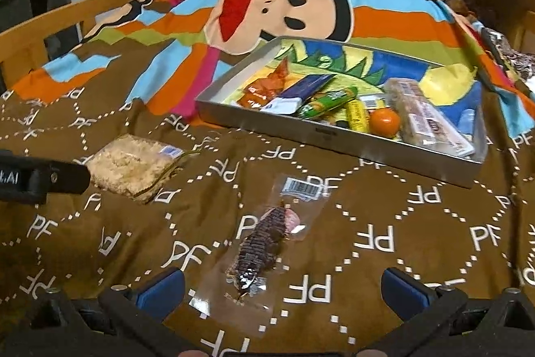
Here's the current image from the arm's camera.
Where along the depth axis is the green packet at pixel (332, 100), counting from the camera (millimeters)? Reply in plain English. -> The green packet at pixel (332, 100) has a depth from the camera of 355mm.
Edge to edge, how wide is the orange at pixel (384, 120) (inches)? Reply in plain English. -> The orange at pixel (384, 120) measures 1.3in across.
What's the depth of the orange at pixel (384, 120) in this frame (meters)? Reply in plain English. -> Looking through the camera, the orange at pixel (384, 120) is about 0.297m away.
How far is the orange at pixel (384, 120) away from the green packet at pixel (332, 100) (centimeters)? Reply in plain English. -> The green packet at pixel (332, 100) lies at a distance from the orange at pixel (384, 120) of about 8.3cm.
